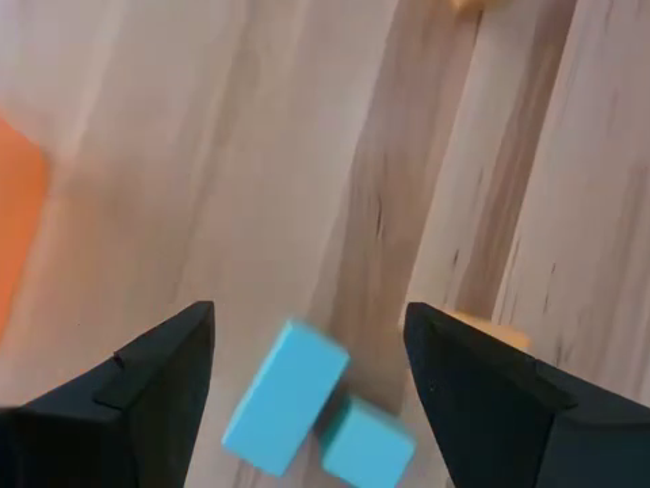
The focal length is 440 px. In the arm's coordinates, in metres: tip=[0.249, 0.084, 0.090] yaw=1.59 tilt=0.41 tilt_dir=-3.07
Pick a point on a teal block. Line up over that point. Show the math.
Teal block: at (304, 366)
Spot straight below the gripper: (304, 299)
Gap right in the image ≈ -0.002 m
Gap up in the image ≈ -0.027 m
Image right, in the arm's axes = (cos(yaw), sin(yaw)) = (cos(1.59), sin(1.59)) = (-0.019, 1.000)
Image up, in the arm's axes = (-sin(yaw), cos(yaw)) = (-1.000, -0.019)
Move = gap right × image right + gap up × image up = -0.002 × (-0.019, 1.000) + (-0.027) × (-1.000, -0.019) = (0.027, -0.001) m
New position = tip + move = (0.249, 0.084) + (0.027, -0.001) = (0.276, 0.083) m
Length of the move = √(0.027² + (-0.001)²) = 0.027 m
Already lined up (within 0.02 m)? 0.027 ≥ 0.02, so no
